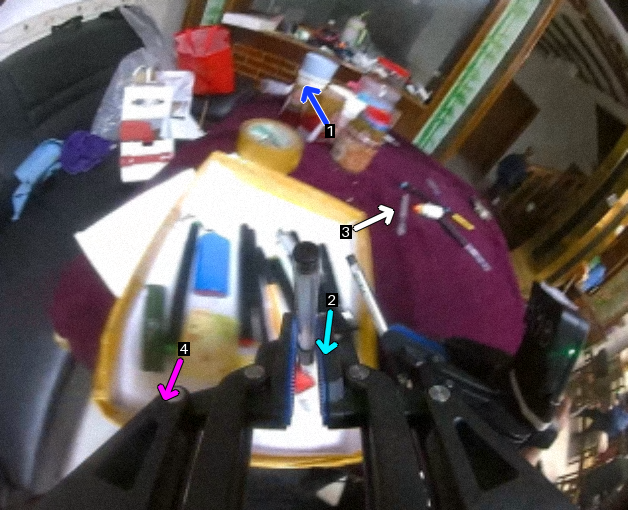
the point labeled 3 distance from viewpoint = 47.7 cm
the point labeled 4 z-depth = 6.0 cm
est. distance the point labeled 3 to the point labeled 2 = 43.2 cm
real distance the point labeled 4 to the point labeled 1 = 53.7 cm
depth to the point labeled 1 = 44.4 cm
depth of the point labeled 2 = 8.7 cm
